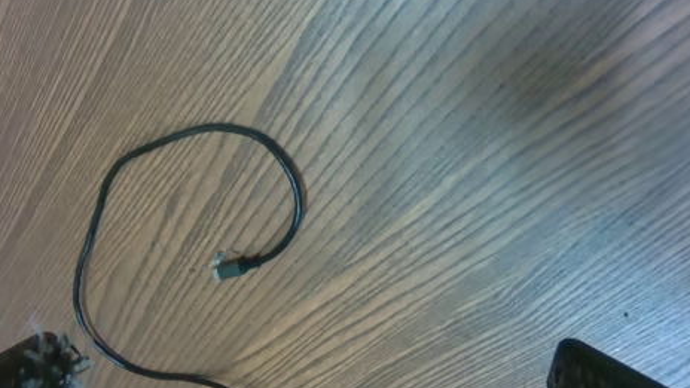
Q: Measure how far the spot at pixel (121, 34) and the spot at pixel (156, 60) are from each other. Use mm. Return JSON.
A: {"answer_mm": 31}
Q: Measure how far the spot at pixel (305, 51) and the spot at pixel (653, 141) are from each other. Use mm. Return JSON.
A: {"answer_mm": 191}
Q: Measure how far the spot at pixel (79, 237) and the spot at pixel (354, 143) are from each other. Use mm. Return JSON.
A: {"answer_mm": 251}
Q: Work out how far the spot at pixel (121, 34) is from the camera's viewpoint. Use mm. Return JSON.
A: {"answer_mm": 312}
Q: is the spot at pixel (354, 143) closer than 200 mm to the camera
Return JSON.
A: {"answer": false}
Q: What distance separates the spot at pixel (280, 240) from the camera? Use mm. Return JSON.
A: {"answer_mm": 331}
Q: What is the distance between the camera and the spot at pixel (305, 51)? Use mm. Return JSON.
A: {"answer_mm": 282}
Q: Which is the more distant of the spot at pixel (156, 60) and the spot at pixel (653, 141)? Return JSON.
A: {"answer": "spot at pixel (156, 60)"}
